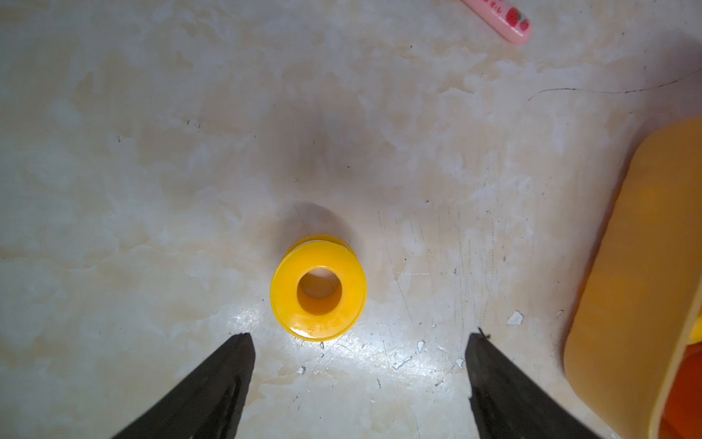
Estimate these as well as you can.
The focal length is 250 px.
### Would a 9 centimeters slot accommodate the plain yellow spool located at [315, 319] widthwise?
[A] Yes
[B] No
A

